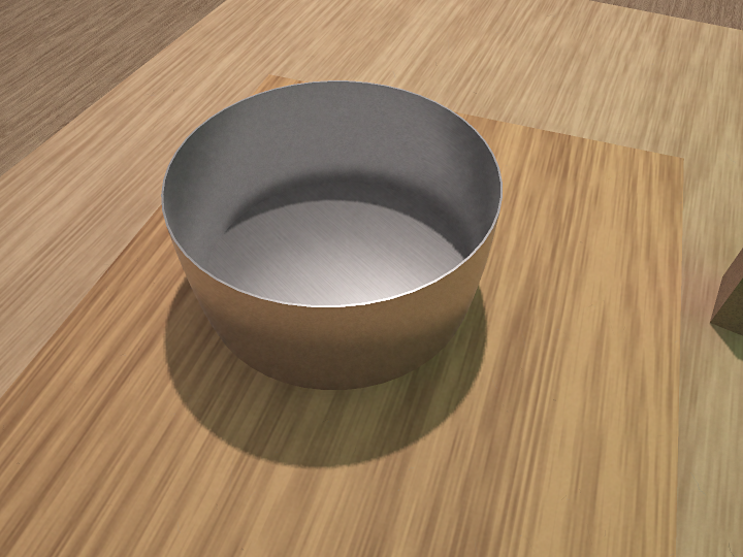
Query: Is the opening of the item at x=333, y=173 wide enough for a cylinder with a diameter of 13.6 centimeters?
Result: yes
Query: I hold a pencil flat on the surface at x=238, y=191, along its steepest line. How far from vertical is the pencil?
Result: approximately 6°
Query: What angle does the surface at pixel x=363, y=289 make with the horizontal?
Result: approximately 0°
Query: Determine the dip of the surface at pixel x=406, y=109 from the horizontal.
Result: approximately 89°
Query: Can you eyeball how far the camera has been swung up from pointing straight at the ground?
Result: approximately 40°
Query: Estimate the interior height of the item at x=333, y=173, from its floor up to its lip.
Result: approximately 9.9 centimeters
